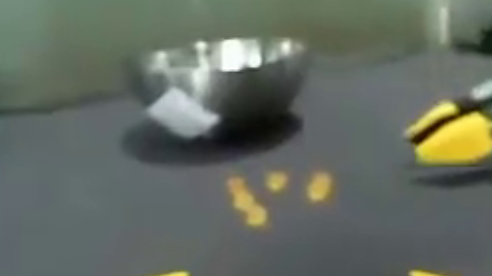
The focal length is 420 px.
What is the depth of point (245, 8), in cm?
82.1
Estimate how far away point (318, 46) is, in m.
0.930
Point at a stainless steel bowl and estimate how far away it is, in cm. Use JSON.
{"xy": [227, 78], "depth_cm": 36.5}
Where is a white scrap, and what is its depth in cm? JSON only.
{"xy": [179, 116], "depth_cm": 38.5}
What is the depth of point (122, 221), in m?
0.280
